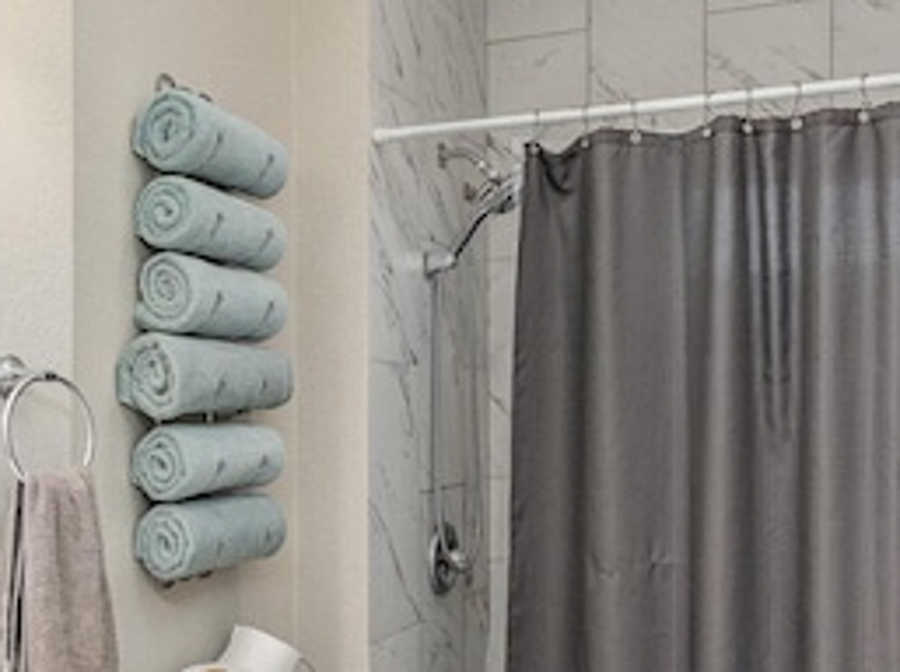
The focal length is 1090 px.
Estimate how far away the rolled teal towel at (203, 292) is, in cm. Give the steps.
Endpoints: (135, 289), (288, 313)
Actual size ~ 24.1 cm
Size in pixels = sqrt((288 - 135)**2 + (313 - 289)**2) = 155 px
Distance = focal length * actual size / size in pixels = 1090 * 24.1 / 155 = 169.5 cm
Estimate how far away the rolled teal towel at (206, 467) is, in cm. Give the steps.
Endpoints: (129, 468), (285, 452)
Actual size ~ 24.4 cm
Size in pixels = sqrt((285 - 129)**2 + (468 - 452)**2) = 157 px
Distance = focal length * actual size / size in pixels = 1090 * 24.4 / 157 = 169.4 cm
